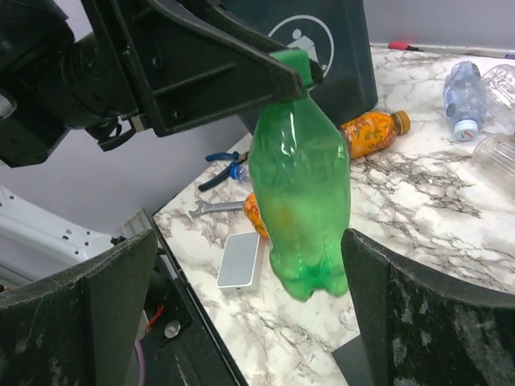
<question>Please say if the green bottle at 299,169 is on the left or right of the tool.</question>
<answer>right</answer>
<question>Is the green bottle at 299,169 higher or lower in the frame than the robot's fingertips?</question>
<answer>higher</answer>
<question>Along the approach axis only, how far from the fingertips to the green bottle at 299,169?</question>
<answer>~4.0 cm</answer>
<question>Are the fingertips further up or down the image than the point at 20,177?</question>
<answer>down</answer>
